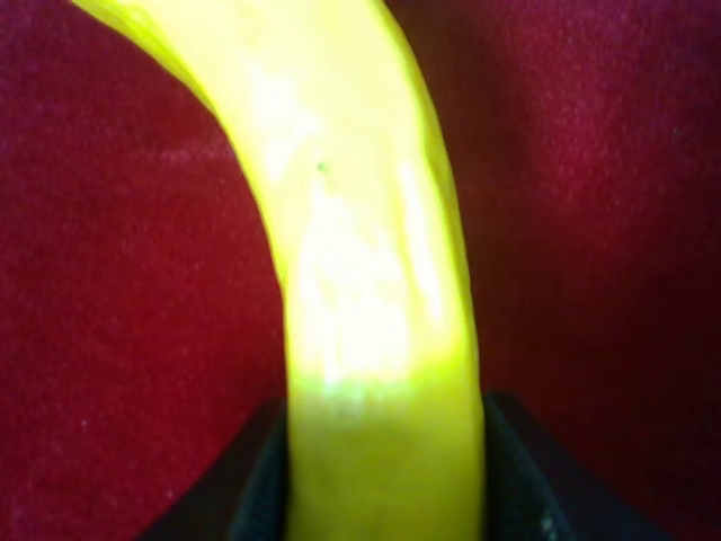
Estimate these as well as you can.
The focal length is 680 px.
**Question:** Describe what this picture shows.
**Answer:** A bright, overexposed yellow banana sits between dark gripper fingers at the bottom edge, over a dark red surface.

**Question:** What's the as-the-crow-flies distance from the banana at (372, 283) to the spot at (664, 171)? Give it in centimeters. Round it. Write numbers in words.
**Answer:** ten centimetres

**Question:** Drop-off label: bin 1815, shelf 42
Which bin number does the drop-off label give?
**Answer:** The label gives bin 1815.

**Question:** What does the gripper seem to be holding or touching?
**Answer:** A yellow banana

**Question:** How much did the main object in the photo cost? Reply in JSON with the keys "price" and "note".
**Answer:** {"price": null, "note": "The price can't be told from the photo."}

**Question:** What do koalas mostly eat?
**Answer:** Koalas mostly eat eucalyptus leaves.

